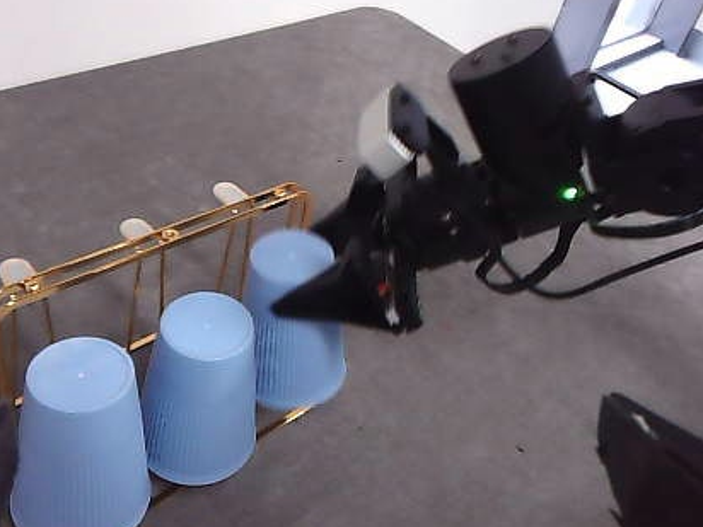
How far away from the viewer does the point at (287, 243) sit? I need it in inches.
20.1 in
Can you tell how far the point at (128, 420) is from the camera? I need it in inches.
16.9 in
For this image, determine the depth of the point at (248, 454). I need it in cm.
52.9 cm
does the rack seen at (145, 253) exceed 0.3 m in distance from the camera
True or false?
True
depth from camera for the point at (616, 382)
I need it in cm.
72.5 cm
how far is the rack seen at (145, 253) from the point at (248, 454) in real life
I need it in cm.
16.0 cm
